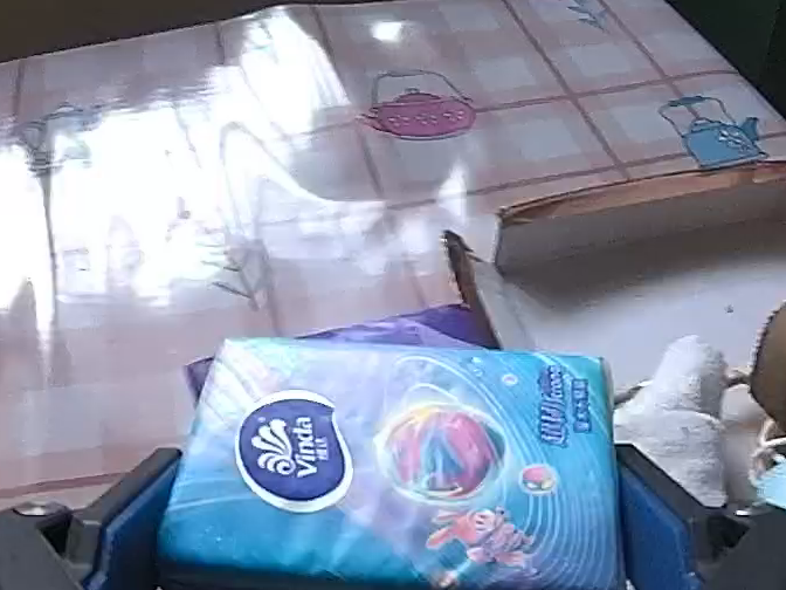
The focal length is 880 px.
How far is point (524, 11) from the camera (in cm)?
52.5
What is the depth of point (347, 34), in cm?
49.6
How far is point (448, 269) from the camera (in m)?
0.371
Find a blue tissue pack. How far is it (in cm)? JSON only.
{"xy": [358, 493], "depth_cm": 12.4}
